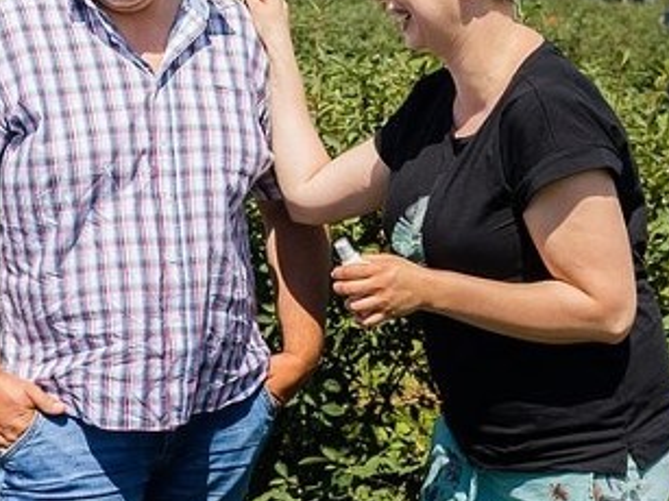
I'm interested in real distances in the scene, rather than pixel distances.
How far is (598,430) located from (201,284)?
662mm

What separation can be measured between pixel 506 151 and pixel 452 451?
54 cm

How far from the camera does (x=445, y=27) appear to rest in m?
2.57

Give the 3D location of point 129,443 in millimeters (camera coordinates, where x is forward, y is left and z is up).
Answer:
(2750, 329, -311)

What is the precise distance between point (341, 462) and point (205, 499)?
5.11ft

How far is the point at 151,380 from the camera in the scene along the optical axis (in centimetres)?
272

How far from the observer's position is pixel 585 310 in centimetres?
244

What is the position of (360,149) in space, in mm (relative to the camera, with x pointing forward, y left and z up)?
(2843, -41, 165)

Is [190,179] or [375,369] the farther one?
[375,369]

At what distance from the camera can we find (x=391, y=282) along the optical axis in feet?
8.01

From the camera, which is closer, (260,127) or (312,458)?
(260,127)

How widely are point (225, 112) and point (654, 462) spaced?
873 millimetres

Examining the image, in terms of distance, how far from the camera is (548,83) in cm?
248

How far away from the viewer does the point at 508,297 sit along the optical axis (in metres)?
2.44

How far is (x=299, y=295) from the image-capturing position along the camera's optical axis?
3.15 metres

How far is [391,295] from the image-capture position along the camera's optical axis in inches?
96.2

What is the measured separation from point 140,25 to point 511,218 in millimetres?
717

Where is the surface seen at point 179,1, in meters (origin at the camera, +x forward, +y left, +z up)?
(2.88, 0.26, 0.42)

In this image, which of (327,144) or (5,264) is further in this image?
(327,144)

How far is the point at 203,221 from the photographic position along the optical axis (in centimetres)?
278

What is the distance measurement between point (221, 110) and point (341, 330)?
1640 millimetres
